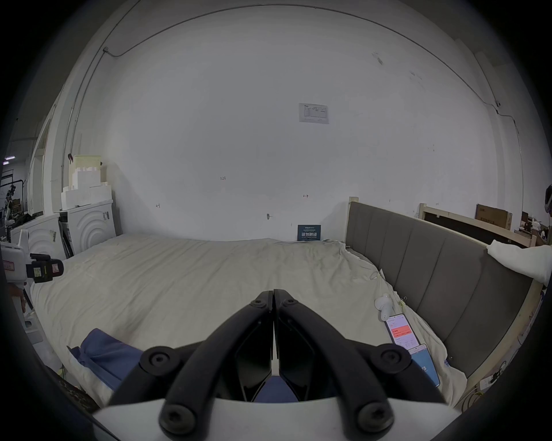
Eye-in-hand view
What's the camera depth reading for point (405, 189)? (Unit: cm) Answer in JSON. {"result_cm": 112.6}
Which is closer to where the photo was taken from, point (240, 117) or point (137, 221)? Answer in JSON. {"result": "point (240, 117)"}
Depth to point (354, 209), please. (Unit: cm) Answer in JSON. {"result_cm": 100.0}
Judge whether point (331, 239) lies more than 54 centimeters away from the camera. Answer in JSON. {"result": true}
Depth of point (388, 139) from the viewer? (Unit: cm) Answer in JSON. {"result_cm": 104.1}
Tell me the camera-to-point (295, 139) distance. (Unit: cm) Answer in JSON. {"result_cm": 107.9}
